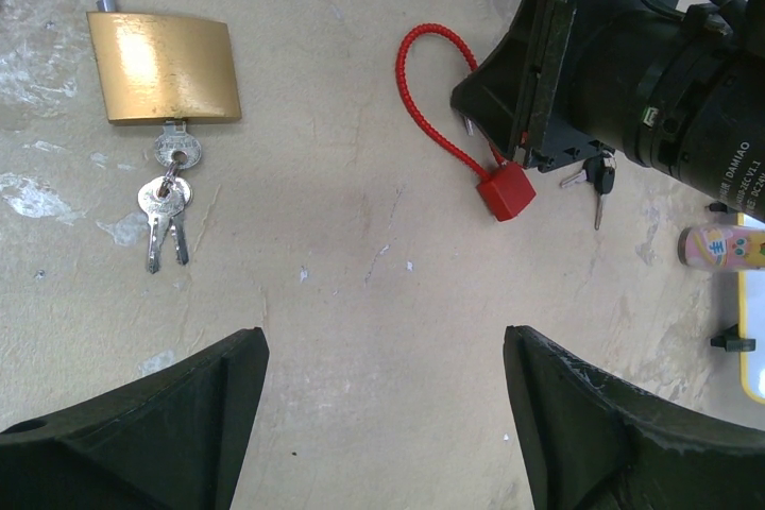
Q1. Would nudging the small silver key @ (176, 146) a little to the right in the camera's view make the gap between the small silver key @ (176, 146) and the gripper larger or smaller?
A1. smaller

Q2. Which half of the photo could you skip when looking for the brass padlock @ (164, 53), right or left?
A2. right

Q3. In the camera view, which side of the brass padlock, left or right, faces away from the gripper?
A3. left

